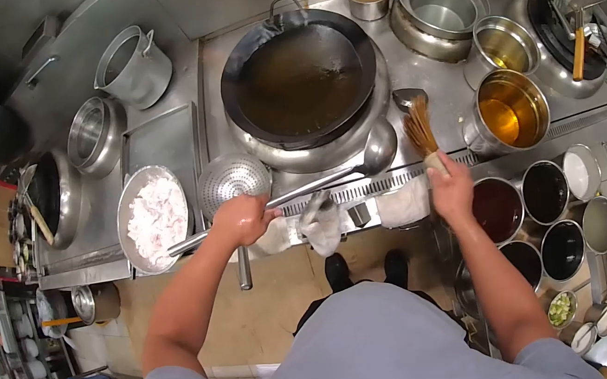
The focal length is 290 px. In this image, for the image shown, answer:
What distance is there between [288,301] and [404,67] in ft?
4.392

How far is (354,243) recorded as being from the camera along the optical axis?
59.09 inches

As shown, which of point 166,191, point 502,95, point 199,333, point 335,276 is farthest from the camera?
point 335,276

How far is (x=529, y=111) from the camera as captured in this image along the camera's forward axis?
0.600 meters

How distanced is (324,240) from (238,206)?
0.247 m

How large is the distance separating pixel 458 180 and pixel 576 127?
73.4cm

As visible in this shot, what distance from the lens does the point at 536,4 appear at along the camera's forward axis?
64.0cm

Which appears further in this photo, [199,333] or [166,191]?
[166,191]

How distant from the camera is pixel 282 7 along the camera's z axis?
776 millimetres

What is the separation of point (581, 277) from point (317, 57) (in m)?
1.121

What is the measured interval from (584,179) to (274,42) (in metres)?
1.088

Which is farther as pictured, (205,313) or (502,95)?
(502,95)

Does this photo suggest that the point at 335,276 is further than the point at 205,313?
Yes

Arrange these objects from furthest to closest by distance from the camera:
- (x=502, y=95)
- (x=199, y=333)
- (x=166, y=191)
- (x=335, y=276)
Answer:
(x=335, y=276), (x=166, y=191), (x=502, y=95), (x=199, y=333)

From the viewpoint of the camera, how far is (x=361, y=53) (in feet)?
2.377

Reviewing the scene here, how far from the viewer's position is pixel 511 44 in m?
0.656

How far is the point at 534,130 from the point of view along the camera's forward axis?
0.608m

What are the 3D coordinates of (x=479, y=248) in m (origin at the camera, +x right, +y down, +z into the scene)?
(0.320, 0.117, 0.452)

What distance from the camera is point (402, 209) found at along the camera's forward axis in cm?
73.2

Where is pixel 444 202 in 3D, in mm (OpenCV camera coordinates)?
(276, 30, 514)

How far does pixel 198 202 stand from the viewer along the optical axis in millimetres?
859

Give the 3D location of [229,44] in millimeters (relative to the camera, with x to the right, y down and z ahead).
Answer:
(-351, -619, 1113)

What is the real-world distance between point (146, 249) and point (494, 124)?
1166 millimetres
